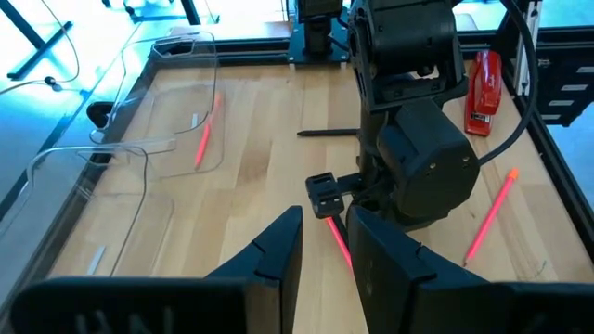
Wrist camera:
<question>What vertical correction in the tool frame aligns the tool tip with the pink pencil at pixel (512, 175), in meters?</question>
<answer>down by 0.102 meters</answer>
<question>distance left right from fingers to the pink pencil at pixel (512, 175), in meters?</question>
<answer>right by 0.302 meters</answer>
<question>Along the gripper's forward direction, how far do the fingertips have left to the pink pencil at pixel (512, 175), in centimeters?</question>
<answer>31.4 centimeters</answer>
